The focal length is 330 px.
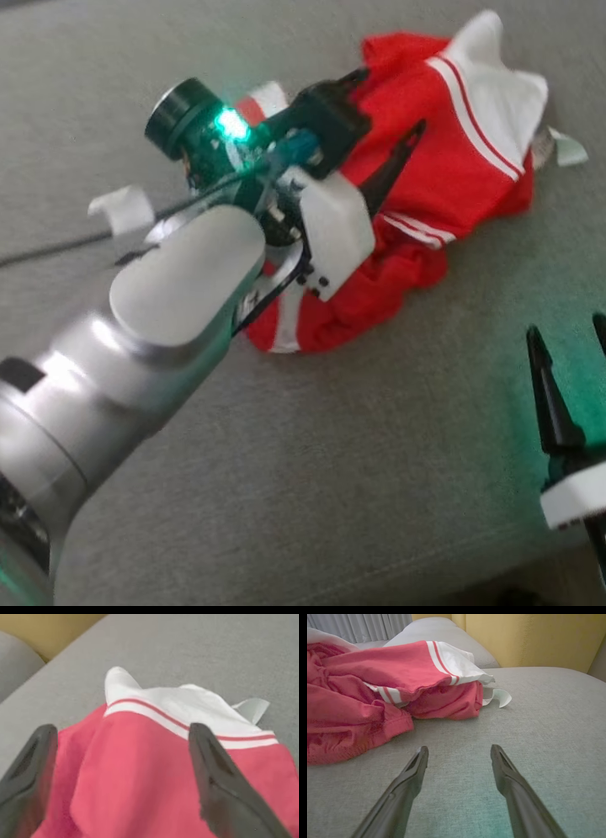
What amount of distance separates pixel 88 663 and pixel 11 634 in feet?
0.927

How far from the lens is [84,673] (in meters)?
0.385

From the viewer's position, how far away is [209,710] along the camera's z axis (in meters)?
0.219

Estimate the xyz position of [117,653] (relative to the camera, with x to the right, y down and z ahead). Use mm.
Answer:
(-41, -92, 410)

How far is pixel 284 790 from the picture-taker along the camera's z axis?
0.176 meters

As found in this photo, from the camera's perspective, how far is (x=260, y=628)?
43.3 cm

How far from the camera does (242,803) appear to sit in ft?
0.266

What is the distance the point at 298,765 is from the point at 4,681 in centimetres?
42.8

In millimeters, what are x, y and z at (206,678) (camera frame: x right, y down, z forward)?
(59, -51, 352)

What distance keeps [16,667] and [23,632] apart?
0.097m

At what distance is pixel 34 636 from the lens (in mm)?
584

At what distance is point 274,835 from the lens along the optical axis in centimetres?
7.5

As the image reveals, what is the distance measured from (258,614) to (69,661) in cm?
27.0

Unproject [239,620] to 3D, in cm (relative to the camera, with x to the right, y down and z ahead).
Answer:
(12.2, -14.3, 45.1)

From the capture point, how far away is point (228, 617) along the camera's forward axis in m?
0.460

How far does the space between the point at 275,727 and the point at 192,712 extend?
0.388ft

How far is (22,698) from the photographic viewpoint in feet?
1.214
